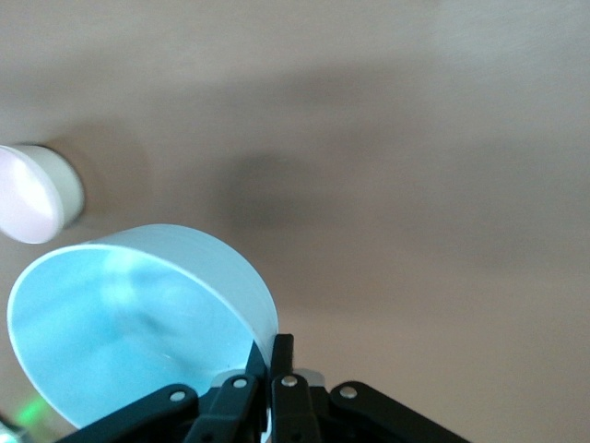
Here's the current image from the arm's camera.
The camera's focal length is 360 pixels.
### Tell me: the pink bowl at 28,189 or the blue bowl at 130,323, which is nearer the camera?
A: the pink bowl B: the blue bowl
B

### Could you check which is nearer to the camera, the spot at pixel 95,152 or the spot at pixel 299,37?
A: the spot at pixel 299,37 B: the spot at pixel 95,152
A

### Depth-wise, the spot at pixel 444,158 or the spot at pixel 128,109: which comes first?
A: the spot at pixel 128,109 B: the spot at pixel 444,158
B

### The spot at pixel 144,353 closer than the spot at pixel 383,409?
A: No B: Yes
A

### How long would a straight line from the spot at pixel 128,109 to the blue bowl at 130,323 be?
A: 13.3 centimeters B: 118.8 centimeters C: 27.6 centimeters D: 57.3 centimeters
C

